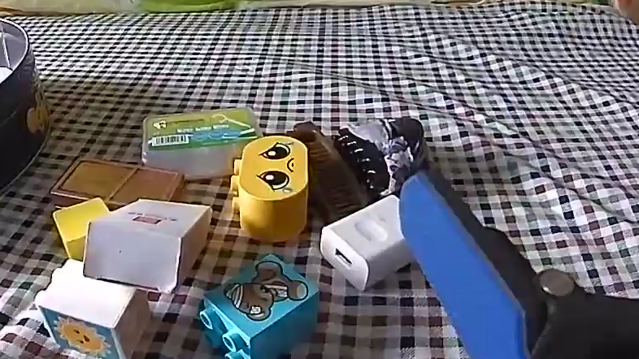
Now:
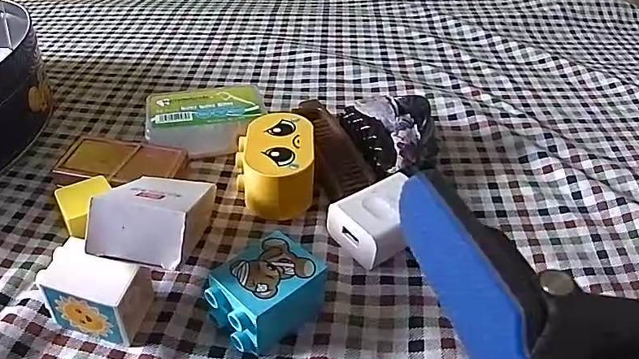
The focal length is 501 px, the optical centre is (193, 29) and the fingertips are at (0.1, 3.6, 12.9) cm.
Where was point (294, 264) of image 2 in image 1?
[287, 286]
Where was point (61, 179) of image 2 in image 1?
[59, 201]
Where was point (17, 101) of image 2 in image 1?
[16, 122]
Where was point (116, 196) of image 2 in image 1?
[114, 220]
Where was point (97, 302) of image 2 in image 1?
[94, 323]
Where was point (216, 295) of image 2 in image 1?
[211, 317]
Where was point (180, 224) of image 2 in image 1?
[175, 249]
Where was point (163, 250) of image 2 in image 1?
[159, 273]
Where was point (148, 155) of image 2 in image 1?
[145, 177]
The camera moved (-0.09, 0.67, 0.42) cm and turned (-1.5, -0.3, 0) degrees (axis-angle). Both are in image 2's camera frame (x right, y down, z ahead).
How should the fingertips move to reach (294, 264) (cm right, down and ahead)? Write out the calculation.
In image 1: (287, 286)
Lens distortion: too large to triangulate
Depth by eye ≈ 18.3 cm
Right of the camera ≈ 4.1 cm
Down from the camera ≈ 9.5 cm
Offset = (right, down, depth) - fingertips = (4.1, 9.5, 18.3) - (0.1, 3.6, 12.9) = (4.0, 5.9, 5.4) cm
Would the fingertips close on that exact spot? no
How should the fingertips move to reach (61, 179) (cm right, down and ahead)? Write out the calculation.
In image 1: (59, 201)
Lens distortion: too large to triangulate
Depth by eye ≈ 28.0 cm
Right of the camera ≈ -7.8 cm
Down from the camera ≈ 8.9 cm
Offset = (right, down, depth) - fingertips = (-7.8, 8.9, 28.0) - (0.1, 3.6, 12.9) = (-7.9, 5.3, 15.1) cm
Would the fingertips close on that exact spot? no
